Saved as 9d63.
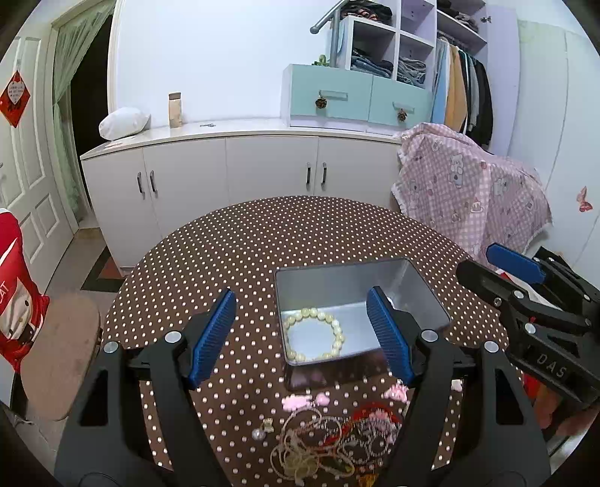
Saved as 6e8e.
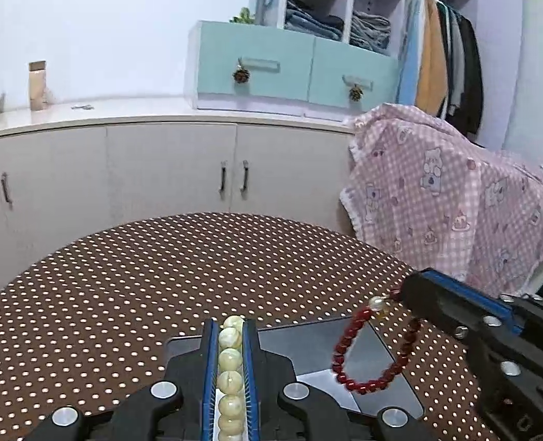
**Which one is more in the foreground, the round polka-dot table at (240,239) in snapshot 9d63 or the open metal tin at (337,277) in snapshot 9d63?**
the open metal tin

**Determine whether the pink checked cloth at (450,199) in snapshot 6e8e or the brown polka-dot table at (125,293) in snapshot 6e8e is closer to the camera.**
the brown polka-dot table

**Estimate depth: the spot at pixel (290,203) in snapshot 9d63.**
45.7 cm

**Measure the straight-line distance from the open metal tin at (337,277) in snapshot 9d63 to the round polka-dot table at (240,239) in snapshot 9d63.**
18.2 cm

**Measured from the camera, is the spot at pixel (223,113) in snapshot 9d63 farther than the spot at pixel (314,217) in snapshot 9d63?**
yes

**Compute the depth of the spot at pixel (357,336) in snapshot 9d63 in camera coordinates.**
21.8 cm

